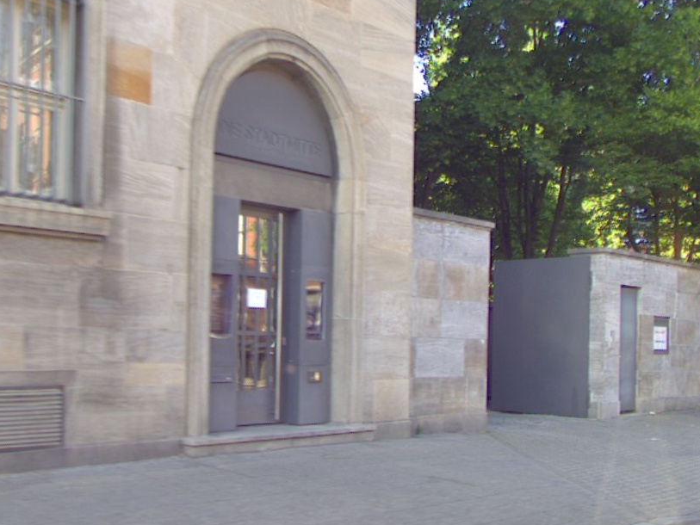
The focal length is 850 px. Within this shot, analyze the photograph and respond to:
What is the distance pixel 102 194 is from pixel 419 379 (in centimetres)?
598

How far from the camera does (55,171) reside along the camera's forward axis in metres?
7.97

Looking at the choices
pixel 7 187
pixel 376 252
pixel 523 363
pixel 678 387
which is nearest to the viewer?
pixel 7 187

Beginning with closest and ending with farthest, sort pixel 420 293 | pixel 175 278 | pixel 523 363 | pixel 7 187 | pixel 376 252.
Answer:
1. pixel 7 187
2. pixel 175 278
3. pixel 376 252
4. pixel 420 293
5. pixel 523 363

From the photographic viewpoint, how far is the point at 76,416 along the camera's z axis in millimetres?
7666

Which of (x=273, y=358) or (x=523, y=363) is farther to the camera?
(x=523, y=363)

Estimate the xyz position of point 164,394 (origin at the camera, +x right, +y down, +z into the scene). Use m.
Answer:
(-1.89, 1.28, 8.47)

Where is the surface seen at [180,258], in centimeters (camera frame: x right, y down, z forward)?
(-176, -5, 870)

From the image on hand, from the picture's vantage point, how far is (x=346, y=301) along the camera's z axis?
10.8 metres

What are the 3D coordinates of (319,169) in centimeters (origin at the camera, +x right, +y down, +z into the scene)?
(-41, -111, 1079)

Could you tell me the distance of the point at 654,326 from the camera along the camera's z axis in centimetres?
1869

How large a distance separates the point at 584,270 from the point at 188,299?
10494 mm

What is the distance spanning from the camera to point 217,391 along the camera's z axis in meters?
9.26

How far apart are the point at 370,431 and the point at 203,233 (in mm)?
3443

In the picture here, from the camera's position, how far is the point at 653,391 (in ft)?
60.9

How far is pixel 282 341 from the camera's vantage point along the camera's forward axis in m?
10.5

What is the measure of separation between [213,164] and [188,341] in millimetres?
1818

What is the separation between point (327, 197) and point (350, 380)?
7.33 ft

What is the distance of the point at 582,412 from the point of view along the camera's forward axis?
1683 cm

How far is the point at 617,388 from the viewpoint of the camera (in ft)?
56.7

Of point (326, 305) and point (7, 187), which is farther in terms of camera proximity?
point (326, 305)

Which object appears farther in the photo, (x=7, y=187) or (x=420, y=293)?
(x=420, y=293)

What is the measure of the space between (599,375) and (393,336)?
7.04m
